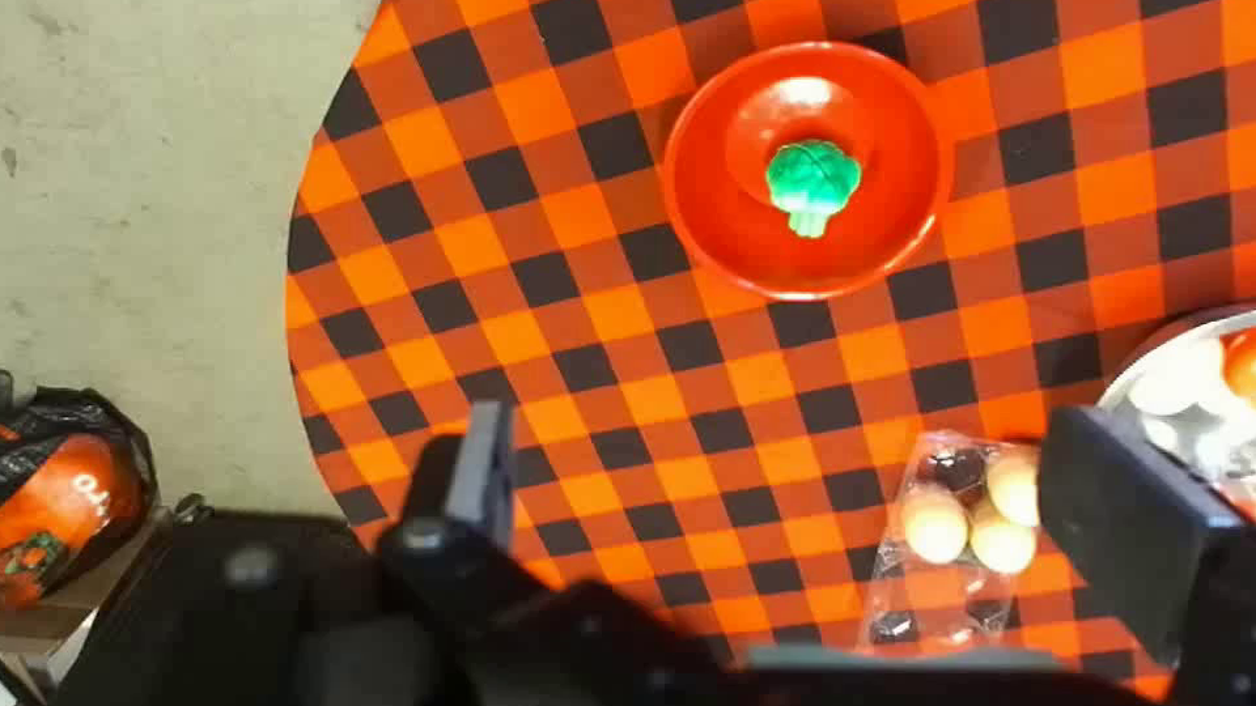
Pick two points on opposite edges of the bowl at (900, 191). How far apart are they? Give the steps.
Real span ≈ 16.0 cm
Edge pixels: (667, 205), (939, 140)
Apparent span = √((939 − 667)² + (205 − 140)²) = 280 px
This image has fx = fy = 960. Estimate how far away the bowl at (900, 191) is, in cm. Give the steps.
Depth = focal length × real span ÷ apparent span = 960 × 16.0 ÷ 280 = 54.9 cm
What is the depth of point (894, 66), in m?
0.517
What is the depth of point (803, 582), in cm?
83.0
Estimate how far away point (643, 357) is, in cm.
72.2
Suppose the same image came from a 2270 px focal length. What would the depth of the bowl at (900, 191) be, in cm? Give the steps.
Depth = focal length × real span ÷ apparent span = 2270 × 16.0 ÷ 280 = 129.7 cm
